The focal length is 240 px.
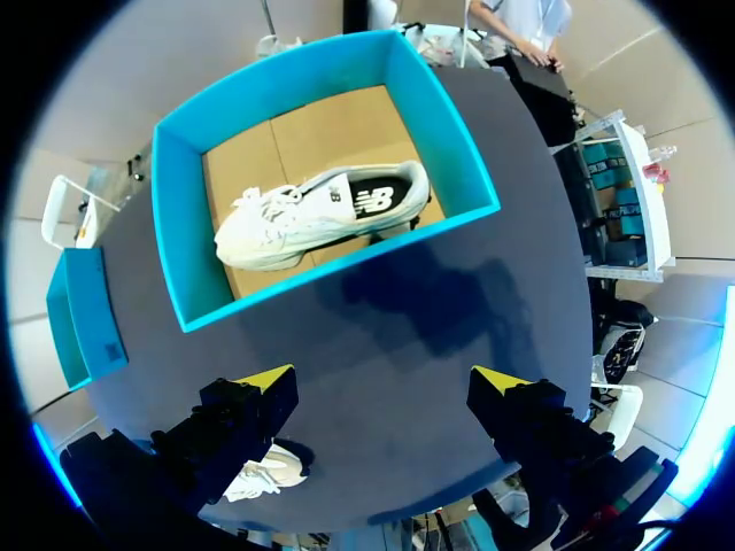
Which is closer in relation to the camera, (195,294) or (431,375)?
(195,294)

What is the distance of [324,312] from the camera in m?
0.351

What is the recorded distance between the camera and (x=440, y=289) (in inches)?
14.53

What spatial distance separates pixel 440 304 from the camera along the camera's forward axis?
1.217ft

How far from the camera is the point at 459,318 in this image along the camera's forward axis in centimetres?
37.6

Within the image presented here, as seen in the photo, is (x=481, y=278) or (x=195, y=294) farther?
(x=481, y=278)

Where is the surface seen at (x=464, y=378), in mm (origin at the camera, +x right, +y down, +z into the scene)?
(142, 169, 385)

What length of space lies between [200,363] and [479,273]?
0.520m

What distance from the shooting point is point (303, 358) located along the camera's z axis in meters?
0.352

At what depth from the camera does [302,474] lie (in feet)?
1.124

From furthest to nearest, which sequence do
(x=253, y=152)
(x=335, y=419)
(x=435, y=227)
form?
(x=335, y=419)
(x=253, y=152)
(x=435, y=227)

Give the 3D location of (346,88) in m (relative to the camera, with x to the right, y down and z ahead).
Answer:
(-0.064, -0.330, 0.312)

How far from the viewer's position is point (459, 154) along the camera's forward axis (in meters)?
0.243

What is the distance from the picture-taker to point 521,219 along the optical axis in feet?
1.248

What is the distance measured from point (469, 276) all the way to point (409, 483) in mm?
460

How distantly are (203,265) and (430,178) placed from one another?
359 mm

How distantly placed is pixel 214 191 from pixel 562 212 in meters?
0.664

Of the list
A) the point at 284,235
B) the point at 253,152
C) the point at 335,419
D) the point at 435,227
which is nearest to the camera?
the point at 435,227

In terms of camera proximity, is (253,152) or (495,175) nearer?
(253,152)

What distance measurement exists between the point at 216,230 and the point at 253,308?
0.143 m

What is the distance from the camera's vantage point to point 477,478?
414 mm

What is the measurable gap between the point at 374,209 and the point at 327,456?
44.3cm

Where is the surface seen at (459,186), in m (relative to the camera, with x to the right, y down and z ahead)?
(0.095, -0.120, 0.276)
